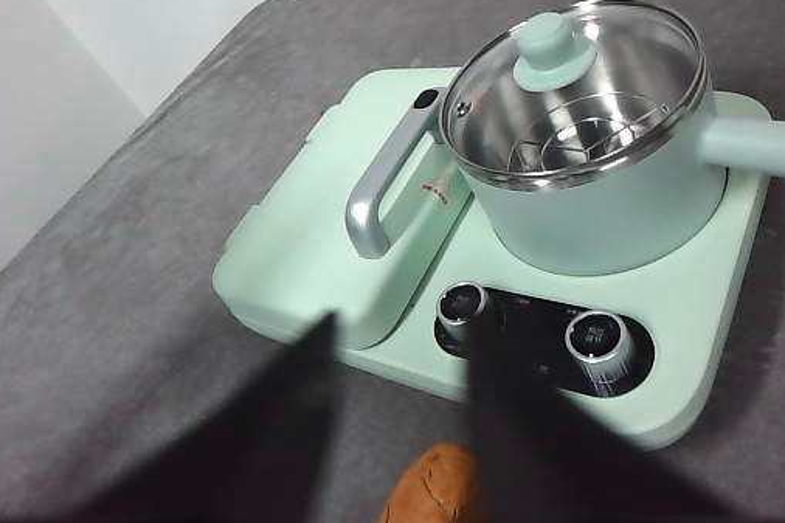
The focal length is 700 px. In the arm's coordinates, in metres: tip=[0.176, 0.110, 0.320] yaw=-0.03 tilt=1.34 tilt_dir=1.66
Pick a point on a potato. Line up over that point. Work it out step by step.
Potato: pixel (433, 495)
Going straight down, the gripper lands: below the image
Error right in the image ≈ -0.104 m
Error up in the image ≈ 0.118 m
Image right, in the arm's axes = (cos(yaw), sin(yaw)) = (cos(-0.03), sin(-0.03)) = (1.000, -0.030)
Image up, in the arm's axes = (-sin(yaw), cos(yaw)) = (0.030, 1.000)
Move = error right * image right + error up * image up = -0.104 * (1.000, -0.030) + 0.118 * (0.030, 1.000) = (-0.100, 0.121) m
New position = tip + move = (0.176, 0.110) + (-0.100, 0.121) = (0.076, 0.231) m
Length of the move = sqrt((-0.100)^2 + 0.121^2) = 0.157 m
Lined up before moving (within 0.02 m)? 0.157 >= 0.02, so no
